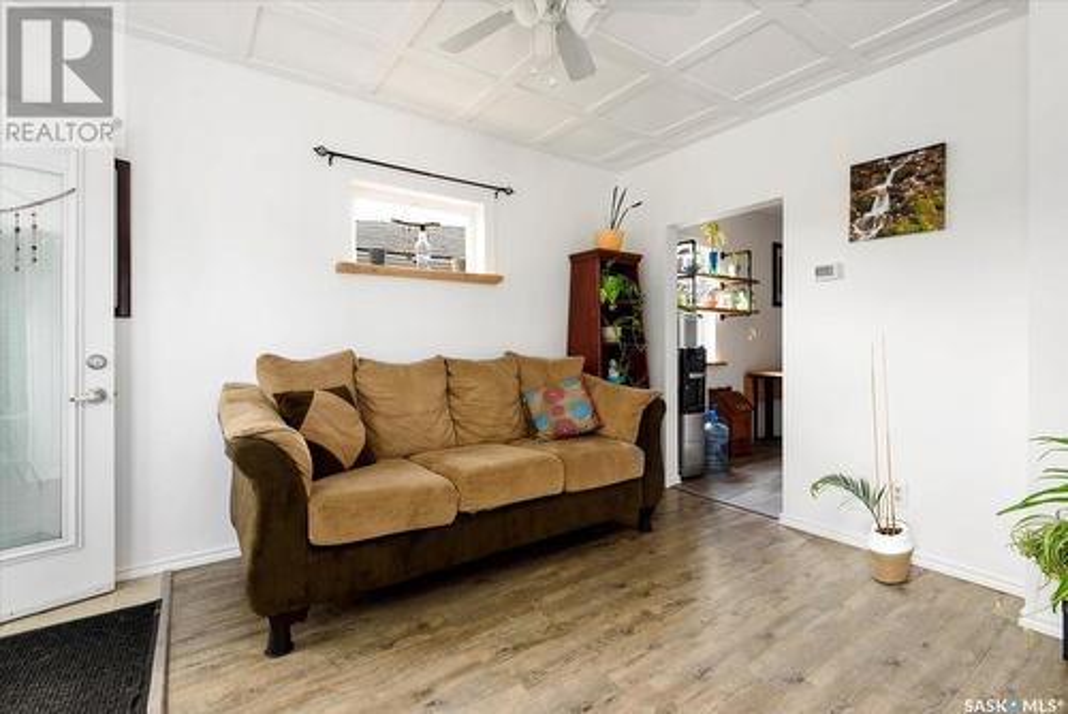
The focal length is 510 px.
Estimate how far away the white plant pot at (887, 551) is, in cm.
234.4
